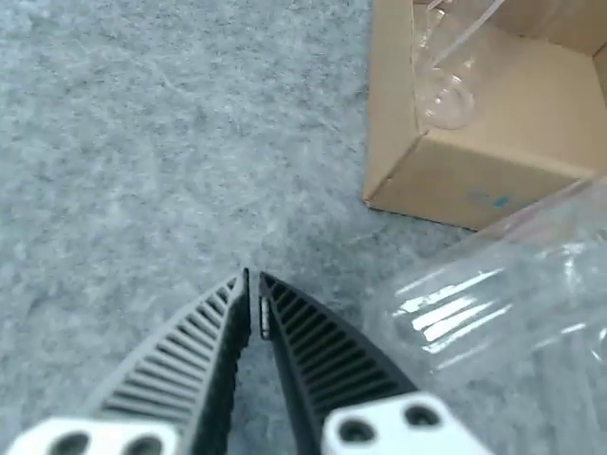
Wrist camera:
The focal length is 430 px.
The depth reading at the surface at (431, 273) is 7 in.
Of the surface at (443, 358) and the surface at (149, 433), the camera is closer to the surface at (149, 433).
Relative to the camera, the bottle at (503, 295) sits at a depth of 7 in.
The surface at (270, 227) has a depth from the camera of 7 in.
